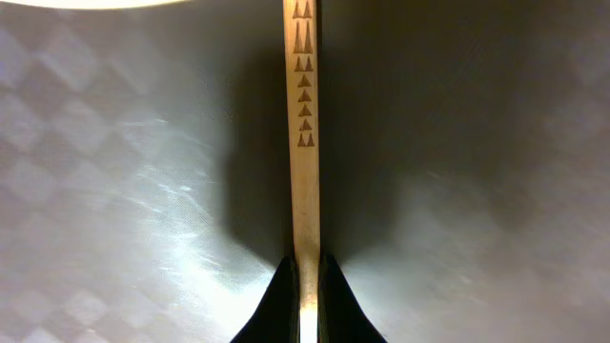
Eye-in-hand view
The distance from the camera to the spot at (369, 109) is 3.2 inches.
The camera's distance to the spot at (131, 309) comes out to 4.0 inches.
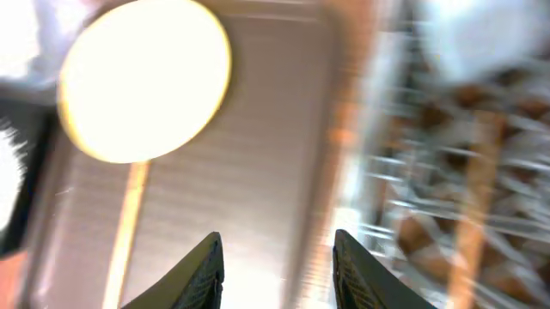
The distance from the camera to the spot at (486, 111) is 9.4 inches.
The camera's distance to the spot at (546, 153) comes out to 8.9 inches.
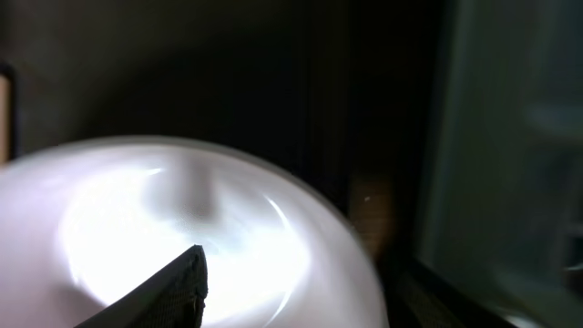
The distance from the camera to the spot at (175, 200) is 4.4 inches.
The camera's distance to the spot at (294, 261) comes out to 4.8 inches.
